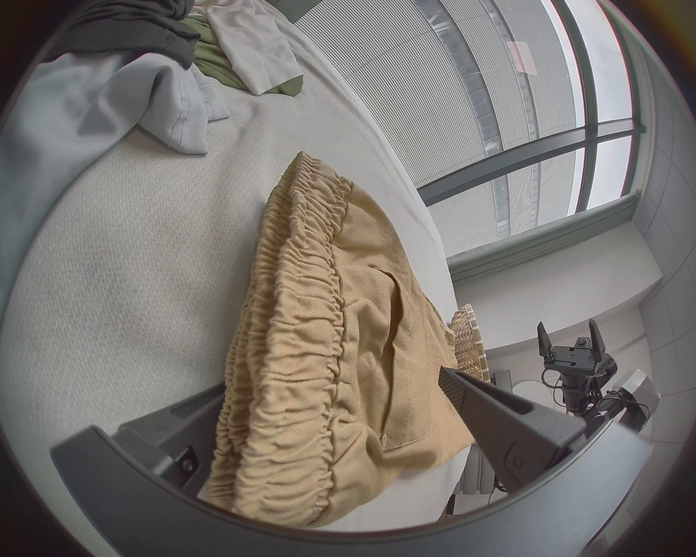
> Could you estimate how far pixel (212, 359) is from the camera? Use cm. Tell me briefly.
Seen from the camera, pixel (212, 359) lies at a depth of 6.2 centimeters.
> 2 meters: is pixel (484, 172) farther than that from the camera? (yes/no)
No
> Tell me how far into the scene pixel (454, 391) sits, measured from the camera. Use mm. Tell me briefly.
From where the picture was taken, pixel (454, 391) is about 75 millimeters away.
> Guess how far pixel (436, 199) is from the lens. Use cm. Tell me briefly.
The camera sees pixel (436, 199) at a depth of 121.4 centimeters.
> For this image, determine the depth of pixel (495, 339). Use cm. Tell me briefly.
The distance between the lens and pixel (495, 339) is 146.1 centimeters.
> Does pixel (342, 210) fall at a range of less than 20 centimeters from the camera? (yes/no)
Yes
